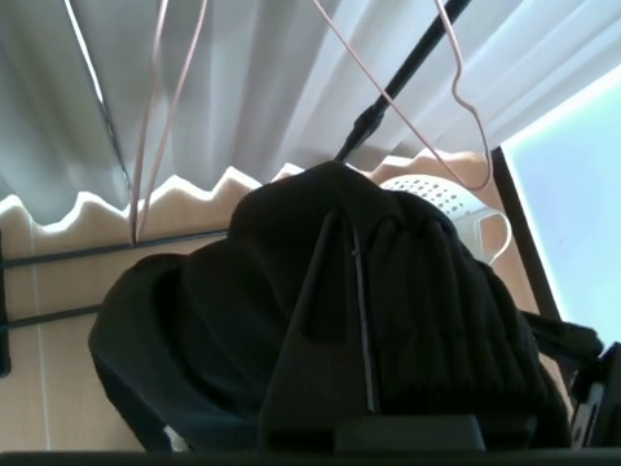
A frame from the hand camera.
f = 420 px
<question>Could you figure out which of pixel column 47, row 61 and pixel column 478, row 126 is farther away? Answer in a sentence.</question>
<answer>Given pixel column 47, row 61 and pixel column 478, row 126, the farther one from the lens is pixel column 478, row 126.</answer>
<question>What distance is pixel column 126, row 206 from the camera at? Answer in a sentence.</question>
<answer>The distance from the camera to pixel column 126, row 206 comes out to 129.3 centimeters.</answer>
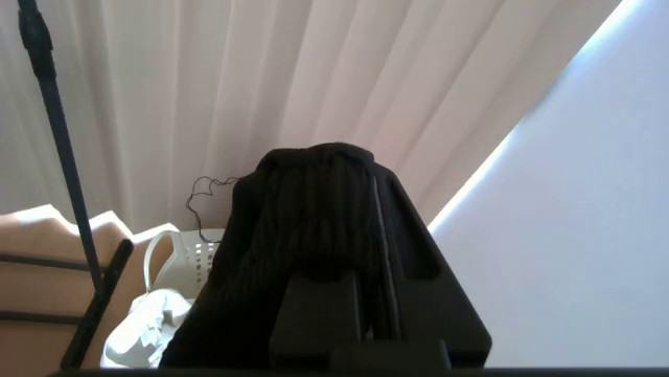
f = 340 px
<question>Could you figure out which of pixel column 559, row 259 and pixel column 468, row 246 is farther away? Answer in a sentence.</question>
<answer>Given pixel column 559, row 259 and pixel column 468, row 246, the farther one from the lens is pixel column 468, row 246.</answer>
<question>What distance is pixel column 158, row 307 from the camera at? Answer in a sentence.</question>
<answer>The distance from the camera to pixel column 158, row 307 comes out to 72.9 centimeters.</answer>
